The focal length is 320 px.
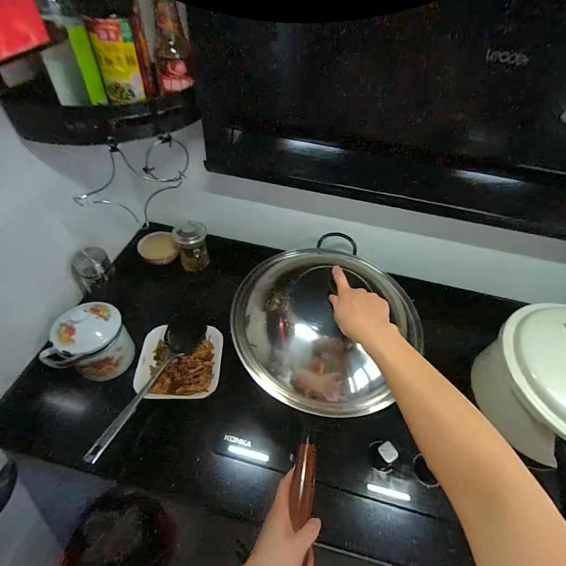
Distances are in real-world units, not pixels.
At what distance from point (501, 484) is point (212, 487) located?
0.53 metres

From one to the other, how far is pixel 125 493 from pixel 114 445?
8.6 centimetres

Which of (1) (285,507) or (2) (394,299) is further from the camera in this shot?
(2) (394,299)

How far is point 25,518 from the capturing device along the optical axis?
47.6cm

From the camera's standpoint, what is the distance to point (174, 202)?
2.661ft

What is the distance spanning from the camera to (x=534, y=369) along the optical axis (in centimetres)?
55.0

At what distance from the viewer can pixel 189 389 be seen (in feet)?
2.21

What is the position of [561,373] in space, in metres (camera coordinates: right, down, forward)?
(0.467, 0.153, 0.532)

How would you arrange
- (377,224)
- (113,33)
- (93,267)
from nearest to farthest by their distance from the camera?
(113,33) < (93,267) < (377,224)

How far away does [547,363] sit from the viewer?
544 mm

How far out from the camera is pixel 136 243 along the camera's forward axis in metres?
0.88

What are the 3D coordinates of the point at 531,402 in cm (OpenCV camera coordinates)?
(39.4, 18.9, 50.2)

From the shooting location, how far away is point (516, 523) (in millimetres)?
256

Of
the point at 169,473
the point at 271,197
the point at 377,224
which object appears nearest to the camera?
the point at 169,473

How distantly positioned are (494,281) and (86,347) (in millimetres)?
1117

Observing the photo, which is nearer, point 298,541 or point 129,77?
point 298,541

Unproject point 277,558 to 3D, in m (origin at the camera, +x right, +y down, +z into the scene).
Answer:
(-0.007, 0.320, 0.368)

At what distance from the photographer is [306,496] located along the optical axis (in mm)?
435

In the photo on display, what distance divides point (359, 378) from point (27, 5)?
67.9cm

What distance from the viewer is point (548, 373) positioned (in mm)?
542

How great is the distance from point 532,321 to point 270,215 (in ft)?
2.30

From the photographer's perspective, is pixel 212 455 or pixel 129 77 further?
pixel 212 455

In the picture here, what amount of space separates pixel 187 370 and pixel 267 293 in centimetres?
25.5
